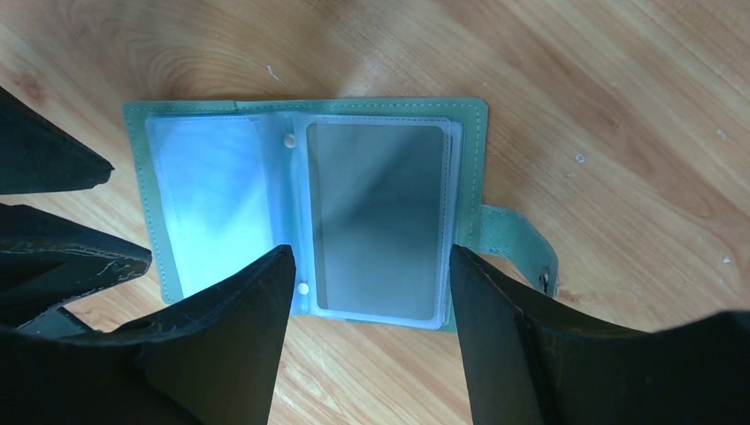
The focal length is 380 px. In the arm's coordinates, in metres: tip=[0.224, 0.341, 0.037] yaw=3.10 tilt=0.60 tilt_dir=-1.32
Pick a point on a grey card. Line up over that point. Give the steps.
Grey card: pixel (378, 212)
Where the gripper would land: (364, 241)
Error right in the image ~ 0.006 m
Error up in the image ~ 0.012 m
Image right, in the arm's axes = (cos(yaw), sin(yaw)) = (cos(3.10), sin(3.10)) = (-0.999, 0.042)
Image up, in the arm's axes = (-sin(yaw), cos(yaw)) = (-0.042, -0.999)
Move = error right * image right + error up * image up = 0.006 * (-0.999, 0.042) + 0.012 * (-0.042, -0.999) = (-0.006, -0.012) m
New position = tip + move = (0.224, 0.341) + (-0.006, -0.012) = (0.218, 0.329) m
Distance to move = sqrt((-0.006)**2 + (-0.012)**2) = 0.013 m
Lined up already (within 0.02 m)? 0.013 < 0.02, so yes
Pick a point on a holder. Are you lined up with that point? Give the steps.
Holder: pixel (304, 212)
Where the gripper would land: (364, 241)
Error right in the image ~ -0.026 m
Error up in the image ~ 0.011 m
Image right, in the arm's axes = (cos(yaw), sin(yaw)) = (cos(3.10), sin(3.10)) = (-0.999, 0.042)
Image up, in the arm's axes = (-sin(yaw), cos(yaw)) = (-0.042, -0.999)
Move = error right * image right + error up * image up = -0.026 * (-0.999, 0.042) + 0.011 * (-0.042, -0.999) = (0.026, -0.012) m
New position = tip + move = (0.224, 0.341) + (0.026, -0.012) = (0.250, 0.329) m
Distance to move = sqrt(0.026**2 + (-0.012)**2) = 0.029 m
Lined up (within 0.02 m)? 0.029 >= 0.02, so no
